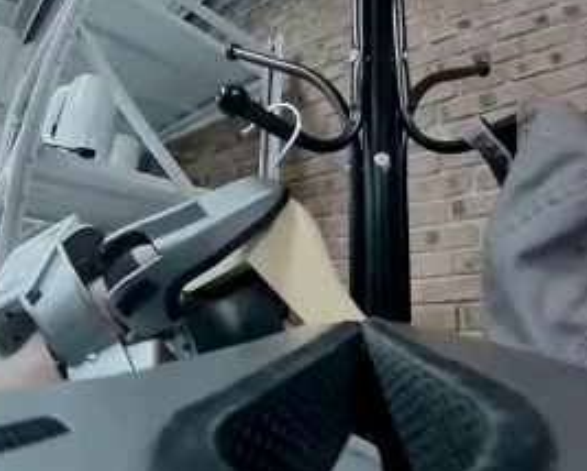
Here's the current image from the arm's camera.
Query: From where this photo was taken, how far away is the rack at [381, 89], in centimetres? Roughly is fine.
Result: approximately 24 centimetres
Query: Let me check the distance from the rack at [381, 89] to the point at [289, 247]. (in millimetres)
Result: approximately 156 millimetres
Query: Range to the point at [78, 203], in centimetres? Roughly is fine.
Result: approximately 91 centimetres
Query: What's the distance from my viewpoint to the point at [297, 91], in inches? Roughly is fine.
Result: approximately 40 inches
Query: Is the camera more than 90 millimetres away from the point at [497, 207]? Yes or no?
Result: yes
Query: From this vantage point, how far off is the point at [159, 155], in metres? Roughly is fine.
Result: approximately 0.69 metres
